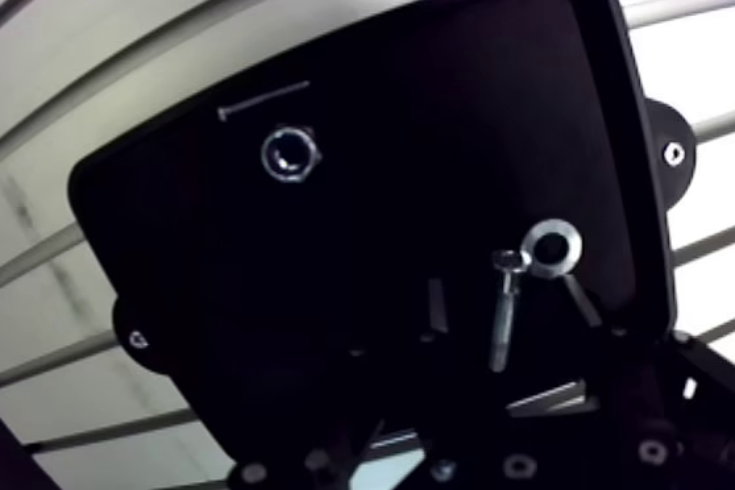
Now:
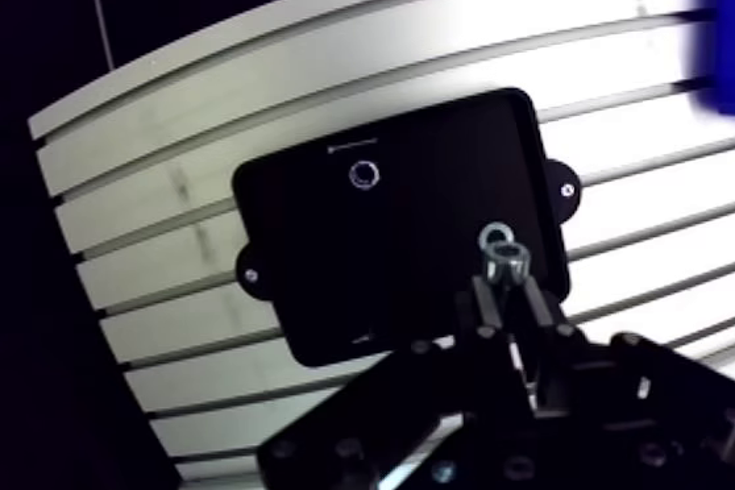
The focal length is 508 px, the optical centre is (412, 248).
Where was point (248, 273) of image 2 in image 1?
[133, 336]
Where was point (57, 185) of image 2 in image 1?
out of view
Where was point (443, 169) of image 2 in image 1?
[445, 127]
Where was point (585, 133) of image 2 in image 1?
[694, 50]
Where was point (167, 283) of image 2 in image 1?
[41, 349]
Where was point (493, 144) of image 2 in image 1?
[539, 72]
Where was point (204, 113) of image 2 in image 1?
[28, 84]
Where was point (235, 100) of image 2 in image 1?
[66, 52]
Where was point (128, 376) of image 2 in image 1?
[38, 458]
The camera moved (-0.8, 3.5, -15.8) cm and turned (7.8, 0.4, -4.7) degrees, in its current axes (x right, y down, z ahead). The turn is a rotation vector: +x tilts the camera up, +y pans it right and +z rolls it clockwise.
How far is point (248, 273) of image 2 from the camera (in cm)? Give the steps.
Match in image 1: (133, 336)
Lens distortion: too large to triangulate
Depth ~ 33.5 cm
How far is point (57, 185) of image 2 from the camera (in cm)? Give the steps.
Match in image 1: out of view, so can't triangulate
Depth ~ 32.5 cm
